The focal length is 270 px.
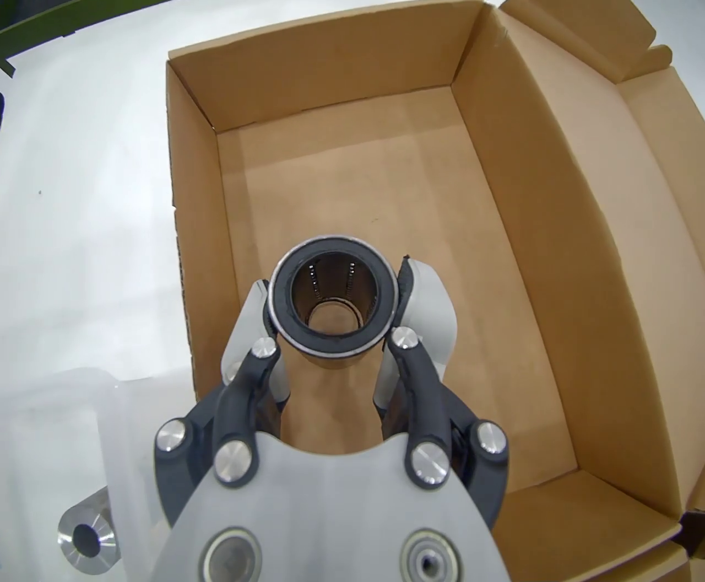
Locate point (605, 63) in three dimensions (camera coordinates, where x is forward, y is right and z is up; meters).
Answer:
(0.202, 0.229, 0.189)

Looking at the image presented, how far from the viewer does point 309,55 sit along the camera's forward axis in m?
0.173

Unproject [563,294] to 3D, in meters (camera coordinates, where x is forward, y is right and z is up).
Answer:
(0.153, 0.132, -0.009)

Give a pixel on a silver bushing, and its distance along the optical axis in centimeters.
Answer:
(89, 536), 11.7 centimeters

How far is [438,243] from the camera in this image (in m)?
0.191

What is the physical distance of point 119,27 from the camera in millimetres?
245

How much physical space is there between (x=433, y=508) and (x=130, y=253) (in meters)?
0.247

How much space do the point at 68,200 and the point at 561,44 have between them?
420mm

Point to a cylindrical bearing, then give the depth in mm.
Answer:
[335,346], 101 mm

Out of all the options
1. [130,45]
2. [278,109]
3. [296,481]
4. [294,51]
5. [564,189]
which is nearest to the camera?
[296,481]

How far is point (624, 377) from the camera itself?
0.123 metres

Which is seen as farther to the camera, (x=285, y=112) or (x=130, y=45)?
(x=130, y=45)

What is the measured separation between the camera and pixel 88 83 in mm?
234

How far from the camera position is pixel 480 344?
0.177 m

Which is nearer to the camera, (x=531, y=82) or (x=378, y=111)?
(x=531, y=82)

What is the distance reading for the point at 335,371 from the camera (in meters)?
0.176

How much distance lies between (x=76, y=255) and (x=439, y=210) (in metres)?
0.288

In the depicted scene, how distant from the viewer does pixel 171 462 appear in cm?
6.1

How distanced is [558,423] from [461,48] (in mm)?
274
